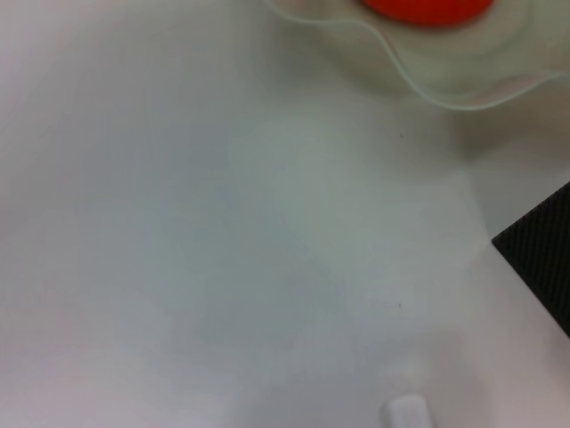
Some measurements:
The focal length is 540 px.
Prompt: Distance of the point at [428, 142] from the lens, in inches? Leave out the unit.
Response: 9.7

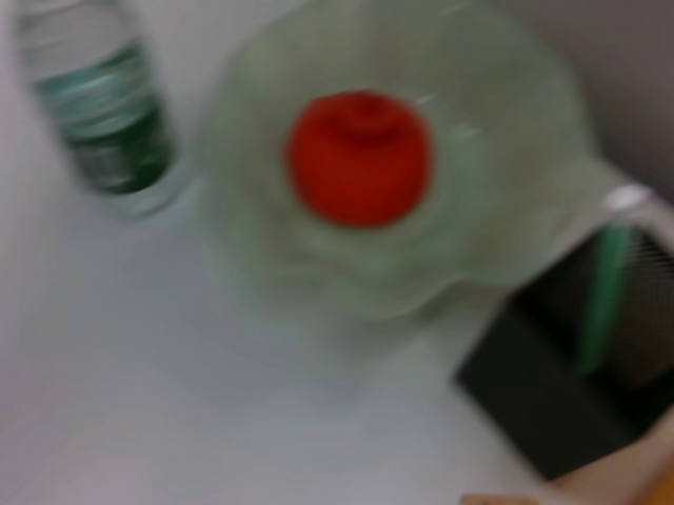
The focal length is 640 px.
Prompt: Distance of the point at [239, 201] from the lens, in inches? Leave out the unit.
Response: 14.9

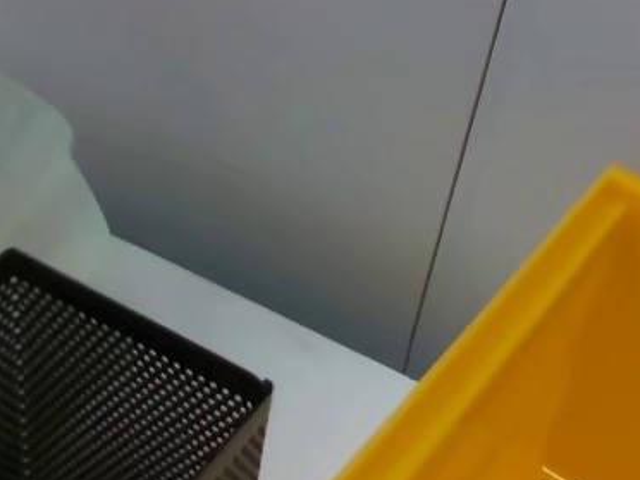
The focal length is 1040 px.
Prompt: Distance of the point at [28, 100] from the lens, in inches? Leave out the unit.
Response: 14.9

